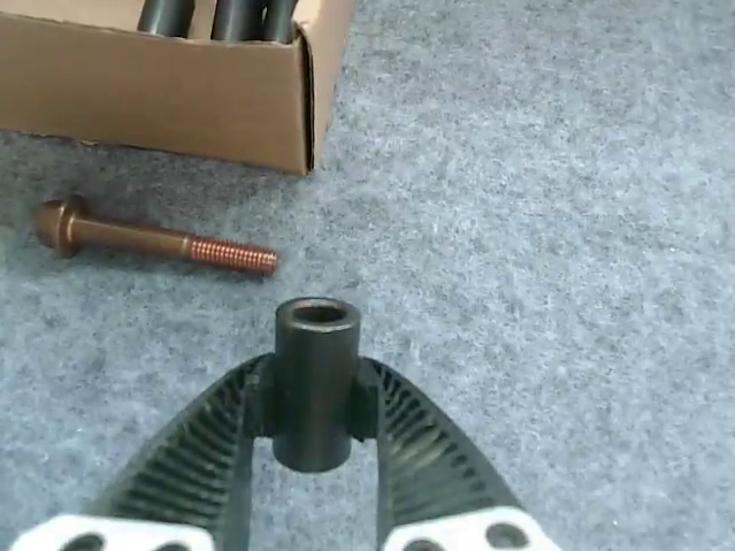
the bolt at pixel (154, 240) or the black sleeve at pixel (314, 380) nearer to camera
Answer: the black sleeve
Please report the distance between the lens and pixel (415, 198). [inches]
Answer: 7.3 in
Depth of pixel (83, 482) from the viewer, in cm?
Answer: 14.2 cm
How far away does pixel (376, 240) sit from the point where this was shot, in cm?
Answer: 17.7 cm
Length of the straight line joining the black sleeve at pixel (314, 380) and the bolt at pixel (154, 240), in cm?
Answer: 8.2 cm
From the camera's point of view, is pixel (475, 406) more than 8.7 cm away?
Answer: yes
